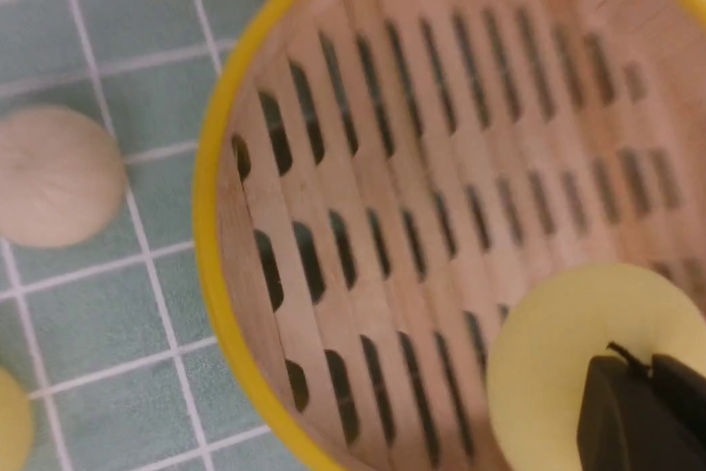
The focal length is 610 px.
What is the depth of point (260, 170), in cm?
22.0
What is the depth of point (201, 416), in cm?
23.7
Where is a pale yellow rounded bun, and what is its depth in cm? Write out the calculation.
Location: (44, 177)
Edge pixels: (4, 237), (90, 119)
Apparent size = √((90 - 4)² + (237 - 119)²) = 146 px
Actual size ≈ 5.0 cm
Depth = focal length · actual size / apparent size = 610 · 5.0 / 146 = 20.9 cm
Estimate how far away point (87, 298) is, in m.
0.235
